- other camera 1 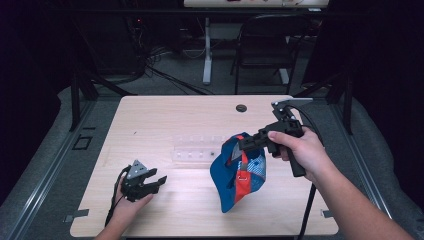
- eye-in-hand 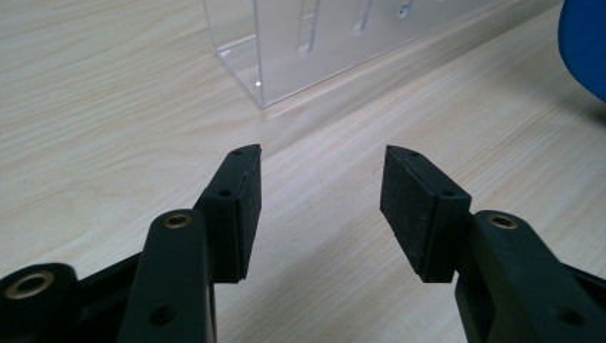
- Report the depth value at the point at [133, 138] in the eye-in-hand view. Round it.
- 0.17m.
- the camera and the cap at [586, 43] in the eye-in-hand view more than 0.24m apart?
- No.
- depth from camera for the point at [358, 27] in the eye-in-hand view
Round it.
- 0.18m.
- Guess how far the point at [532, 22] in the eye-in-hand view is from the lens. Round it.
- 0.25m.
